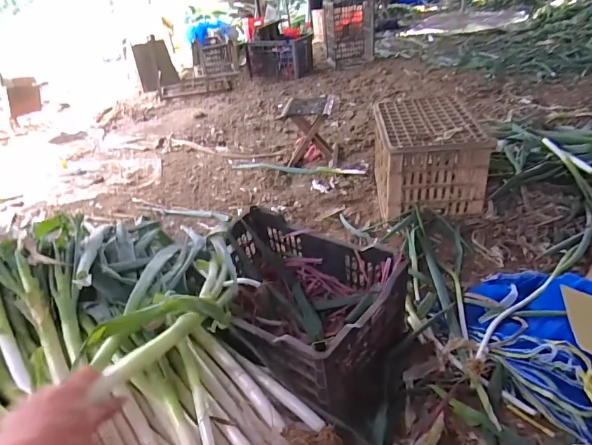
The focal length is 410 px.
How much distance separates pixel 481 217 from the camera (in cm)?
138.8

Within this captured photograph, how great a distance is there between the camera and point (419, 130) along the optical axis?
1.395 m

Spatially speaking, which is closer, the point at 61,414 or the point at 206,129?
the point at 61,414

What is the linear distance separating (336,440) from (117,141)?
2.326 m

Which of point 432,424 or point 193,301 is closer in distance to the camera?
point 193,301

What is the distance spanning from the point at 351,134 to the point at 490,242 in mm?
1054

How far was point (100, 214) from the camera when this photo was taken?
1.772 m

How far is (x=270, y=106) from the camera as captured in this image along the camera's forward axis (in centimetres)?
265.9

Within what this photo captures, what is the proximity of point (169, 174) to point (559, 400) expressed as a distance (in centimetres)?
181.9

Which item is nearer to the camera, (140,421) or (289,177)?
(140,421)

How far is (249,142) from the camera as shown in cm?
224.8

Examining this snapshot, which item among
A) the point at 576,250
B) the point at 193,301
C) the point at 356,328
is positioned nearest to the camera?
the point at 193,301

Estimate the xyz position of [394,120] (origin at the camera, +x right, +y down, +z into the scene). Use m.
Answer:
(0.365, -0.376, 1.500)

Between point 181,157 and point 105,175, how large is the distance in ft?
1.284

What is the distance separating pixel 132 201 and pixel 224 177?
42.6cm

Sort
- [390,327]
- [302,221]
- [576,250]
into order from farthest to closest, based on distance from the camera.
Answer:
1. [302,221]
2. [576,250]
3. [390,327]

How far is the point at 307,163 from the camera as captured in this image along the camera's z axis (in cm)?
204.0

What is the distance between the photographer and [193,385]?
2.243 ft

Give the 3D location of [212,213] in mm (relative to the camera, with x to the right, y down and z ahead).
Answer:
(-338, -37, 1643)

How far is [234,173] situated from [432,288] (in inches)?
44.77

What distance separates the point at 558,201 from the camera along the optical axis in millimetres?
1446

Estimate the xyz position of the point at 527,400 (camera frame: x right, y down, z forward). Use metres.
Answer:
(0.488, 0.376, 0.857)

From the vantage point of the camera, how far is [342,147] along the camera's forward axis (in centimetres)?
205.8
